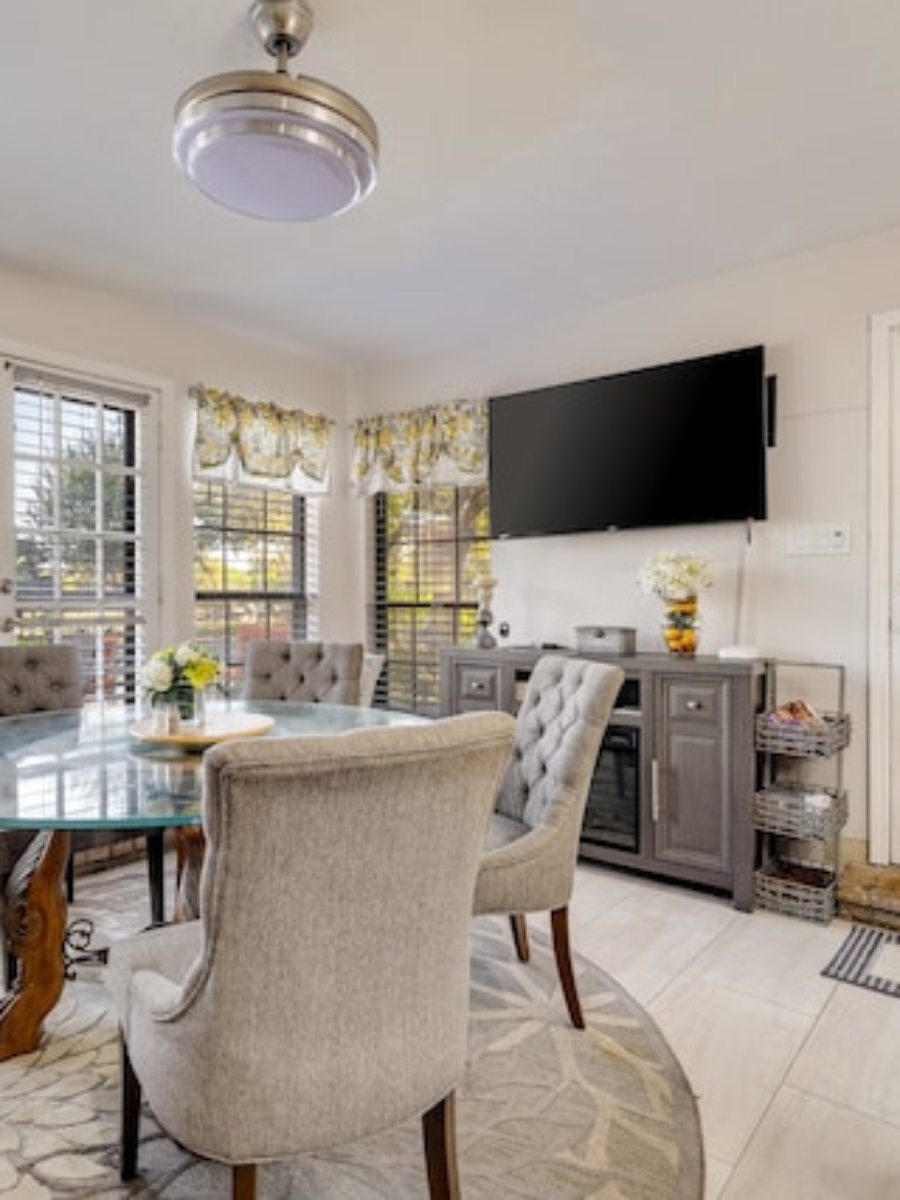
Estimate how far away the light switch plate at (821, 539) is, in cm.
316.8
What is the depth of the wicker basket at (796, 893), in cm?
285.4
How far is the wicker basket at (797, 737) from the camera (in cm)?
287.9
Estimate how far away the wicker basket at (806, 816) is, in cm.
285.5
